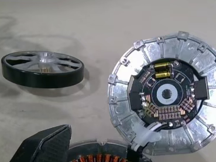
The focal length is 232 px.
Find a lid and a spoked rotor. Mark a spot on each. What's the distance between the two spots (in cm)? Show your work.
Lid: pixel (170, 100), depth ≈ 14.0 cm
Spoked rotor: pixel (43, 67), depth ≈ 24.4 cm
Offset across the image ≈ 12.3 cm
Depth offset = 24.4 - 14.0 = 10.4 cm
Distance = sqrt(offset across the image^2 + depth offset^2) = sqrt(12.3^2 + 10.4^2) = 16.1 cm
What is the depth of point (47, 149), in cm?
7.6
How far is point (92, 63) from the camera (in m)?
0.290
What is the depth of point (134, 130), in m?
0.149
